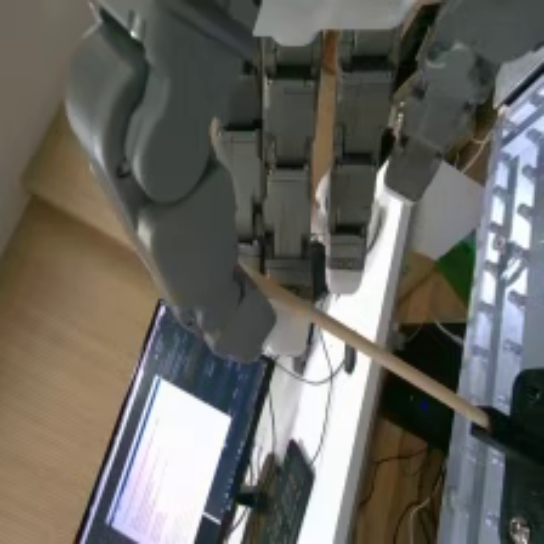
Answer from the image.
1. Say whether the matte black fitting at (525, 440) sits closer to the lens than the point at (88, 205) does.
Yes
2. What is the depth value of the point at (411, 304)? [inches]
72.4 inches, roughly.
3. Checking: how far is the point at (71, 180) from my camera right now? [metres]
About 2.350 metres from the camera.
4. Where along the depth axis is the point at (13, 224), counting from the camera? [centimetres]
I'd estimate 234.4 centimetres.
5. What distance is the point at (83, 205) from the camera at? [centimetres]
Approximately 234.2 centimetres.
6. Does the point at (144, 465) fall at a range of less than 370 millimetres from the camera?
No
